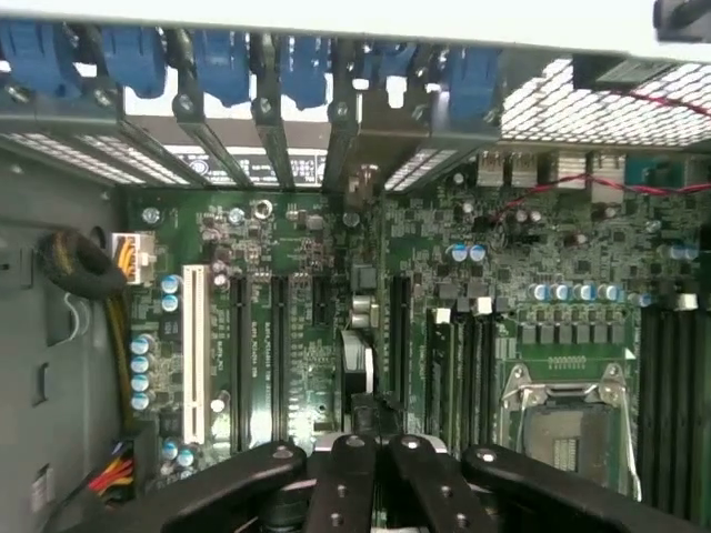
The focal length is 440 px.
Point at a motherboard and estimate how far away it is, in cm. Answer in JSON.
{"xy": [470, 297], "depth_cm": 23.1}
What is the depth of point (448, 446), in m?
0.232
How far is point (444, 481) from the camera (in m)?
0.088
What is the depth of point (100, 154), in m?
0.147
